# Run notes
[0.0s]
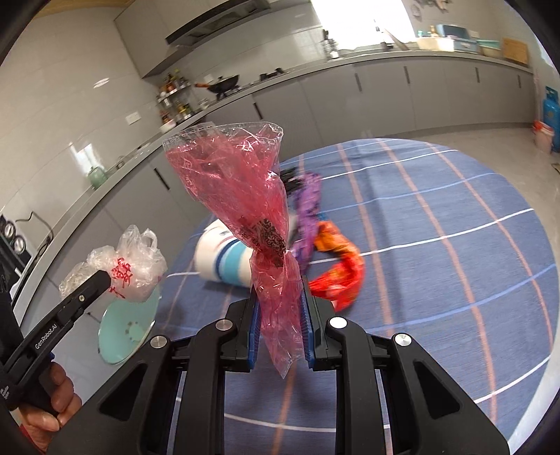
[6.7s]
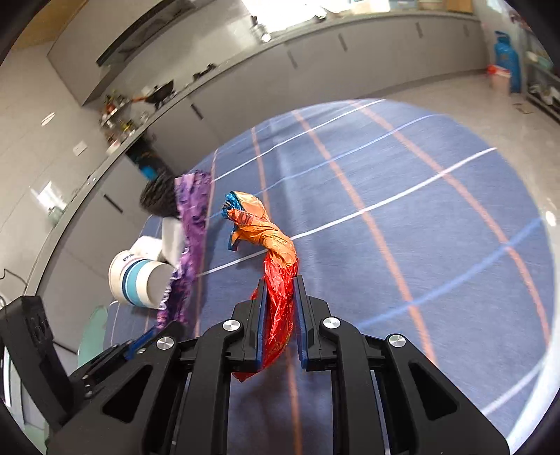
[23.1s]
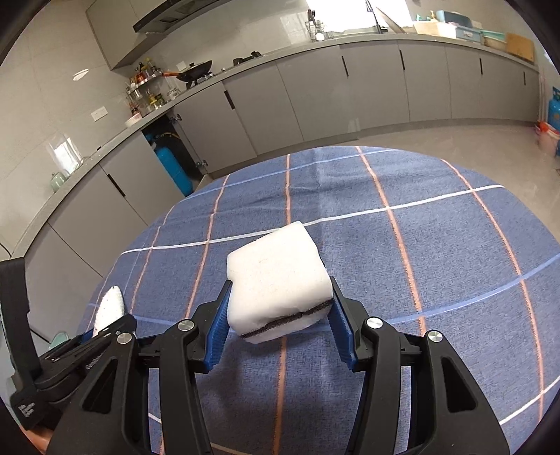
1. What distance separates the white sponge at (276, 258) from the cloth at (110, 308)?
The direct distance between the white sponge at (276, 258) and the cloth at (110, 308) works out to 21.2 cm.
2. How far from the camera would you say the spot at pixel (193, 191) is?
In camera coordinates, the spot at pixel (193, 191) has a depth of 162.7 cm.
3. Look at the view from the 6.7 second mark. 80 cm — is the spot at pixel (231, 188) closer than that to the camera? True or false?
true
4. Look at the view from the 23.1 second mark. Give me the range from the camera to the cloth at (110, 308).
The camera sees the cloth at (110, 308) at a depth of 17.9 cm.
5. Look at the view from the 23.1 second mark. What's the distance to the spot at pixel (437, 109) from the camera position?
In camera coordinates, the spot at pixel (437, 109) has a depth of 112.9 cm.
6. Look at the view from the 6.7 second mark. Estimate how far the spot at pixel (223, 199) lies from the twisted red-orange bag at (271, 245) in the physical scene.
Between the twisted red-orange bag at (271, 245) and the spot at pixel (223, 199), the distance is 19.4 cm.
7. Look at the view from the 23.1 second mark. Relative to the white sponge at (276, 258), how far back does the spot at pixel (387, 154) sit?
How much farther the spot at pixel (387, 154) is than the white sponge at (276, 258) from the camera: 9.8 cm.
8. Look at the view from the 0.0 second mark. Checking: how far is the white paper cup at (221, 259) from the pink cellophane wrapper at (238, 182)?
Going straight from the white paper cup at (221, 259) to the pink cellophane wrapper at (238, 182) covers 17.4 cm.
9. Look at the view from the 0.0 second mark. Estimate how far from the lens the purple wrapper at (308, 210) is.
From the lens, the purple wrapper at (308, 210) is about 26.1 cm away.
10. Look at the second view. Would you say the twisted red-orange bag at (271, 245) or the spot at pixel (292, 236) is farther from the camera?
Of the two, the twisted red-orange bag at (271, 245) and the spot at pixel (292, 236), the farther is the spot at pixel (292, 236).
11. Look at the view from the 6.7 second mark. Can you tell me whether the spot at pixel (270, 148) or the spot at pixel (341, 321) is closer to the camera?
Comparing the spot at pixel (270, 148) with the spot at pixel (341, 321), the nearer to the camera is the spot at pixel (341, 321).
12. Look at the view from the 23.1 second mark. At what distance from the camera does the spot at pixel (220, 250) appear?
From the lens, the spot at pixel (220, 250) is about 21.1 cm away.
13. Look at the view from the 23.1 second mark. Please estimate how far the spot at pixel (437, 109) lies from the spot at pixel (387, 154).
The distance separating the spot at pixel (437, 109) and the spot at pixel (387, 154) is roughly 168.3 cm.
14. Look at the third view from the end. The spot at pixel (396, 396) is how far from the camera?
The spot at pixel (396, 396) lies at roughly 4.6 cm from the camera.
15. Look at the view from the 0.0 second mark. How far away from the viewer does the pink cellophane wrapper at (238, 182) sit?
The pink cellophane wrapper at (238, 182) appears at a camera distance of 8.5 cm.
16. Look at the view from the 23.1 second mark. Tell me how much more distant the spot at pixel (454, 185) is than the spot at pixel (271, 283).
The depth of the spot at pixel (454, 185) exceeds that of the spot at pixel (271, 283) by 4.8 cm.
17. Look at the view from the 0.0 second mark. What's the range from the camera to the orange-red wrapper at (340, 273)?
From where the picture was taken, the orange-red wrapper at (340, 273) is about 20.1 cm away.
